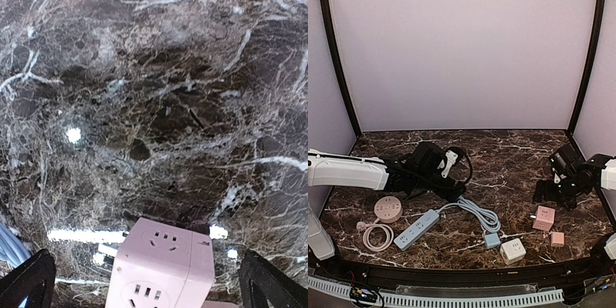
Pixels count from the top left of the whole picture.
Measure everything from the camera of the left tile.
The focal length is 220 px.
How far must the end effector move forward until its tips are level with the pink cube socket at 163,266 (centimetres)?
roughly 1.1 cm

